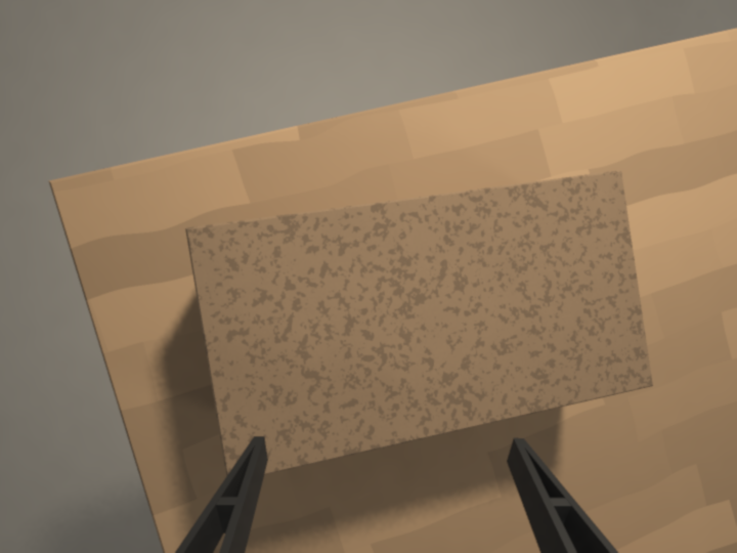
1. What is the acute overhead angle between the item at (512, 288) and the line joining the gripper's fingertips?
10 deg.
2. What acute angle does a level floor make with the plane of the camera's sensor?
8 deg.
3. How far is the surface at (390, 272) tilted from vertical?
90 deg.
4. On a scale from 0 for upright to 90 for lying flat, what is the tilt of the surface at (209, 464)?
90 deg.
